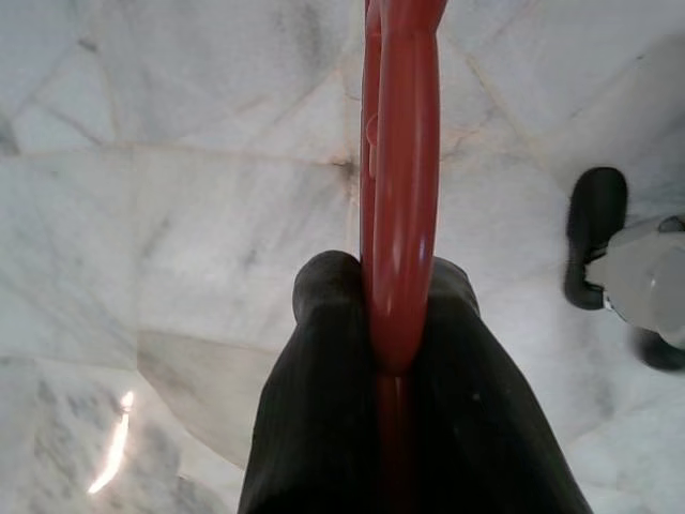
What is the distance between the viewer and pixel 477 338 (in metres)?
0.062

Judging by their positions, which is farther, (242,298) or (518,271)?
(242,298)

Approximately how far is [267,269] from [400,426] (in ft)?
2.149

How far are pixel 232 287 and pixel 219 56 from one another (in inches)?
14.03

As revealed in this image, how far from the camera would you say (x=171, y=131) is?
26.98 inches

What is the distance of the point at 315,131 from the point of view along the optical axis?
63.9cm

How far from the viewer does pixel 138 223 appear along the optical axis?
735 mm

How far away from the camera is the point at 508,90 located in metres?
0.580

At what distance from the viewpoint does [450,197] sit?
62.1cm

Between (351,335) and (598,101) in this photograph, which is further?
(598,101)

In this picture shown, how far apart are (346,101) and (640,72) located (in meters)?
0.378

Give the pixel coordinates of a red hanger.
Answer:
(399, 162)

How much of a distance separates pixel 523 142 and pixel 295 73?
333mm

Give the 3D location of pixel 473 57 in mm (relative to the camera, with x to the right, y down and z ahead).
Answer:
(170, -261, 579)

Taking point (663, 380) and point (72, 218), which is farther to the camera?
point (72, 218)

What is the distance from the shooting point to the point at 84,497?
0.906m

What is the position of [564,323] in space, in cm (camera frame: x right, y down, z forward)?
(31.7, 10.1, 63.1)

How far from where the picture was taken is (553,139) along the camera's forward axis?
0.582 metres
